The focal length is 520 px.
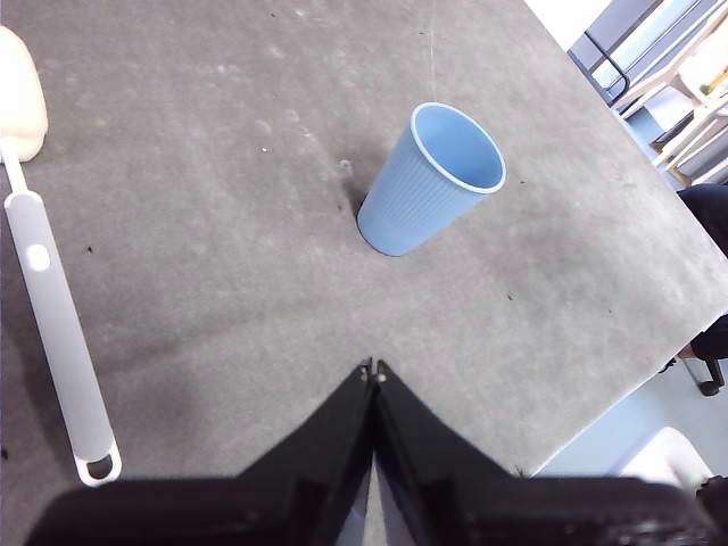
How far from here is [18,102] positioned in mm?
292

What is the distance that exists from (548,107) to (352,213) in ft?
1.515

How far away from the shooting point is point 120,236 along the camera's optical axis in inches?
12.73

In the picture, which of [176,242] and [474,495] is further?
[176,242]

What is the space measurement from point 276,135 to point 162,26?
0.441 feet

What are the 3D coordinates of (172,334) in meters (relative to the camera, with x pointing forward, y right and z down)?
(0.306, -0.119, 0.036)

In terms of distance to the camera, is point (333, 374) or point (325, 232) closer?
point (333, 374)

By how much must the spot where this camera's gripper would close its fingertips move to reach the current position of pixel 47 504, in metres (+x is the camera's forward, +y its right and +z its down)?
(0.104, -0.149, 0.079)

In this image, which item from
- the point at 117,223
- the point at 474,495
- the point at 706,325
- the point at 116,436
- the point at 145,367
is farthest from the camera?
the point at 706,325

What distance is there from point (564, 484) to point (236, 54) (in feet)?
1.618

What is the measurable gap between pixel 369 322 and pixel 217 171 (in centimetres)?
16.1

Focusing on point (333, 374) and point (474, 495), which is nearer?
point (474, 495)

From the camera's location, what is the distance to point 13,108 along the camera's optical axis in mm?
290

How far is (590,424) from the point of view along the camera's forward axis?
1.465 ft

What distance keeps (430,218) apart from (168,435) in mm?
221

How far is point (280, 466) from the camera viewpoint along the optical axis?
3.19 inches

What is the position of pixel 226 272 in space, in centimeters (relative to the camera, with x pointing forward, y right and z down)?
(34.7, -9.8, -0.1)

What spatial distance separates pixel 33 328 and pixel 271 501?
0.276 metres

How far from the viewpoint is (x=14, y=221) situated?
278 mm

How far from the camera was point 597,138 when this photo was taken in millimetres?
785

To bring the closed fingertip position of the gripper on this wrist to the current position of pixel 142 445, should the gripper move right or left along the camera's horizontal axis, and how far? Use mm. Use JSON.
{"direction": "left", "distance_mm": 119}

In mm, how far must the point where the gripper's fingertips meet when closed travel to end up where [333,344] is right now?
229

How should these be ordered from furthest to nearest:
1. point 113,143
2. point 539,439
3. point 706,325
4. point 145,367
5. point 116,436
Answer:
point 706,325
point 539,439
point 113,143
point 145,367
point 116,436

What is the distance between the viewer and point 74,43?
1.266 ft

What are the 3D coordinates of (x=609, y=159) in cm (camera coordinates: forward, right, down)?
(76.3, 34.7, -16.8)

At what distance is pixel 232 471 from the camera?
284mm

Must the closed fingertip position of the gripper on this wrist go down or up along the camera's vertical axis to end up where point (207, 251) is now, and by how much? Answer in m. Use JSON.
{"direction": "up", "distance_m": 0.042}
